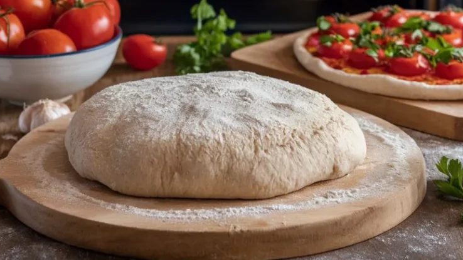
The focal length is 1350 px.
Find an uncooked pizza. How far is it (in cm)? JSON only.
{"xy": [435, 54], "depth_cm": 129.2}
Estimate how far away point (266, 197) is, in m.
1.012
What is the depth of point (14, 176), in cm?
104.5
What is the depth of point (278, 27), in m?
1.747
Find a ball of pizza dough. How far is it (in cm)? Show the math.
Location: (211, 138)
Opposite edges: (67, 138), (362, 138)
Size in pixels = 362 - 67 = 295 px
True size ~ 22.6 cm
Depth = focal length * true size / size in pixels = 1350 * 22.6 / 295 = 103.4 cm
